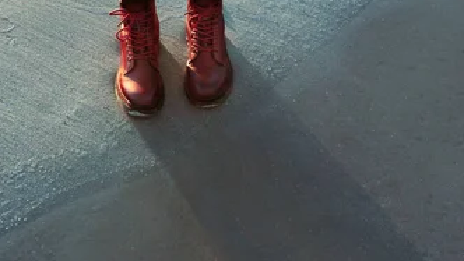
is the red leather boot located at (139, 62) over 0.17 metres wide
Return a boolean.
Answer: False
